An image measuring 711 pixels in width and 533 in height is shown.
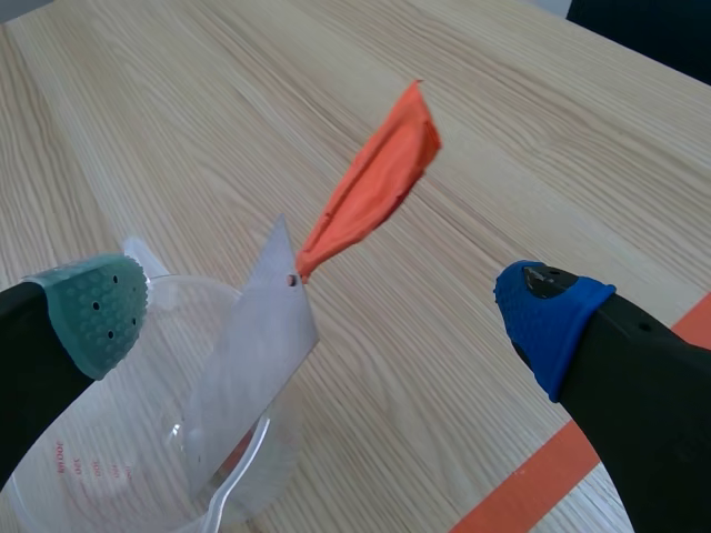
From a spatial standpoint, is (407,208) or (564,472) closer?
(564,472)

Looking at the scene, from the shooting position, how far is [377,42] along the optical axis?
1.302 feet

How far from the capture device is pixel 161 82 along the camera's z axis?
40.7 cm

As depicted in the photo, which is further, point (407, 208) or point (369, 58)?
point (369, 58)

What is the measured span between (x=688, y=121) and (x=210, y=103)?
1.219 ft

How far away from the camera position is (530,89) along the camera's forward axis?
1.105 ft

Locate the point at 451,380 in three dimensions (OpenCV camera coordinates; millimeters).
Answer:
(46, 60, 226)

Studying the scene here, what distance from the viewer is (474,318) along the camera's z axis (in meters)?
0.243

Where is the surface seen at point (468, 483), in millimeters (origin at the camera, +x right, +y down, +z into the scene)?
(49, 102, 200)

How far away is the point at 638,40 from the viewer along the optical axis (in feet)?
1.447

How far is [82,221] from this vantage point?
0.322 meters

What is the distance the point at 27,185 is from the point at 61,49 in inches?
8.20

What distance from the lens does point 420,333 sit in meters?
0.242

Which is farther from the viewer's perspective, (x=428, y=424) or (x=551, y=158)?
(x=551, y=158)

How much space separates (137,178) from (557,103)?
32.9cm

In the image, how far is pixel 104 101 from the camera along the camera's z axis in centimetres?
40.1

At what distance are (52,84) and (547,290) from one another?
515 mm

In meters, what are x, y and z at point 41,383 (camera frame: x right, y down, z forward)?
(-0.060, 0.022, 0.080)

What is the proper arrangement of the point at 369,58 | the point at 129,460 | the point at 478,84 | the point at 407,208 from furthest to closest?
the point at 369,58 → the point at 478,84 → the point at 407,208 → the point at 129,460

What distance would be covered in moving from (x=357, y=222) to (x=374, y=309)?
162 millimetres

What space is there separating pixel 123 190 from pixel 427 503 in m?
0.304

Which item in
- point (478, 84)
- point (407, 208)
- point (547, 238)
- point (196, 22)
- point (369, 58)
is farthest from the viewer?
point (196, 22)

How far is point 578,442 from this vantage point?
20.3 centimetres
